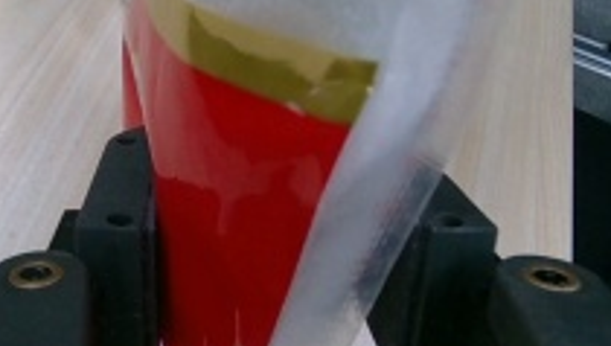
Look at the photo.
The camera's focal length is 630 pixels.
**Question:** Tell me the distance between the red-printed pouch at (254, 167) and pixel (562, 85).
**Answer:** 27.2 centimeters

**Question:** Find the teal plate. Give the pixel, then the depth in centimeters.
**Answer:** Not in frame

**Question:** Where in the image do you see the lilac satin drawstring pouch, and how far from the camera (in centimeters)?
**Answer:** Can't see any lilac satin drawstring pouch

**Question:** Checking: how far is pixel (402, 257) from my camera right now?
**Answer:** 8.6 centimeters

